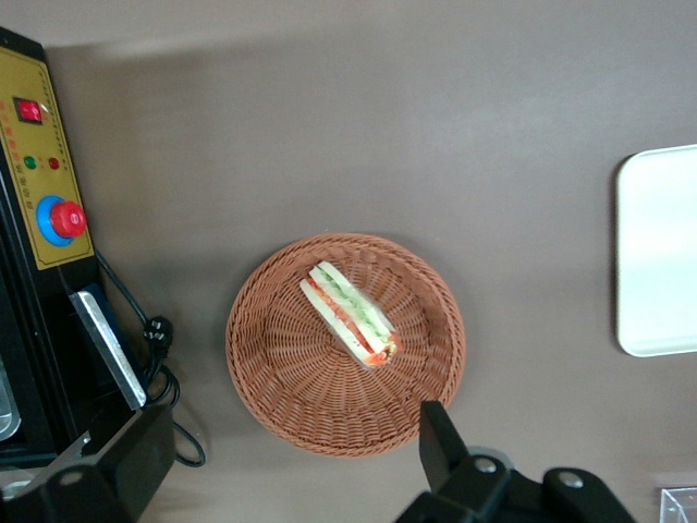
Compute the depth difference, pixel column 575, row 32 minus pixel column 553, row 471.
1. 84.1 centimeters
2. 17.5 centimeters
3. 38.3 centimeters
3. 38.3 centimeters
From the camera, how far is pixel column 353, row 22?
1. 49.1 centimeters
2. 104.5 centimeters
1. 49.1 centimeters
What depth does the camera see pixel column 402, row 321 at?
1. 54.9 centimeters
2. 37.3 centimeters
1. 54.9 centimeters
